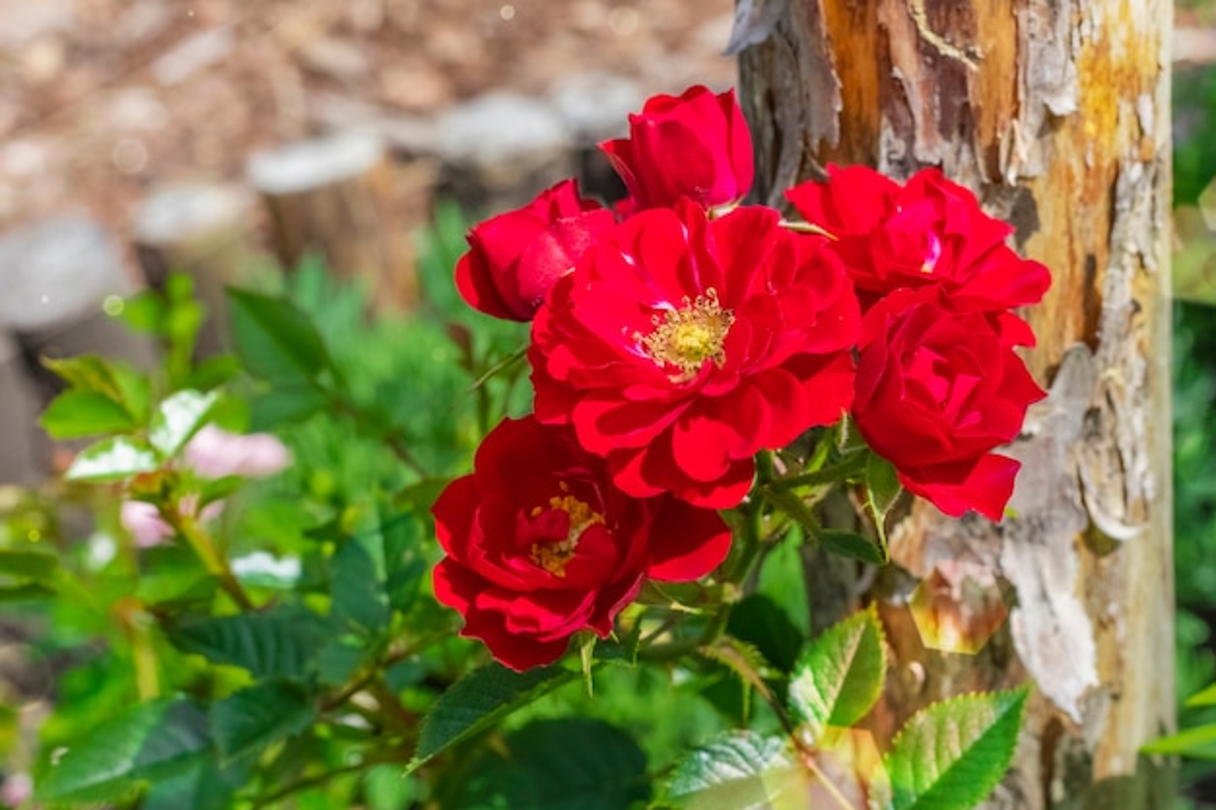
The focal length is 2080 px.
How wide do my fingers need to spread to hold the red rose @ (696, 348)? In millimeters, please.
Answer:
approx. 61 mm
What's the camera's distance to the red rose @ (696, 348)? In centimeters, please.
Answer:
approx. 39.0 cm
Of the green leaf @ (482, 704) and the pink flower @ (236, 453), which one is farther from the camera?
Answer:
the pink flower
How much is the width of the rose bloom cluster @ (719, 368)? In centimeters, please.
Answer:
approx. 11.9 cm
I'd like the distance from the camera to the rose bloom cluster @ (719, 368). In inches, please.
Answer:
approx. 15.0 in
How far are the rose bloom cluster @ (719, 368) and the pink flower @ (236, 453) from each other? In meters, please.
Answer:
approx. 0.372 m
